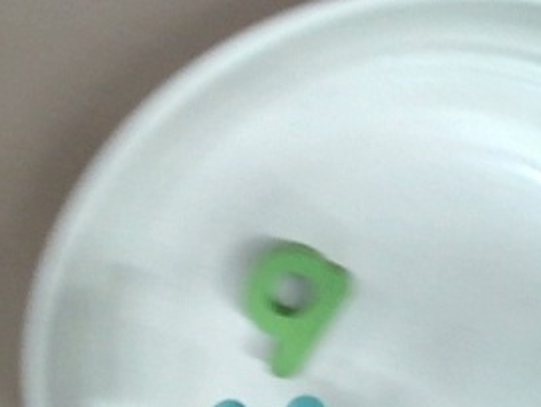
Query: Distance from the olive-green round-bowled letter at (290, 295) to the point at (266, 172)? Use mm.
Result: About 33mm.
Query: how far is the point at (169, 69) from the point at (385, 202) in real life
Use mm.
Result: About 61mm.
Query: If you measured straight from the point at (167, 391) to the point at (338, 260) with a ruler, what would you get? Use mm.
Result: About 57mm.
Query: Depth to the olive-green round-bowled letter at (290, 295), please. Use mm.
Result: About 199mm.
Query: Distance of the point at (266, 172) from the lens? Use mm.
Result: About 189mm.
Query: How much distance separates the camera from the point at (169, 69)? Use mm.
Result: About 190mm.
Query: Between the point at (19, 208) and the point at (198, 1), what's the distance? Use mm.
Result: About 68mm.
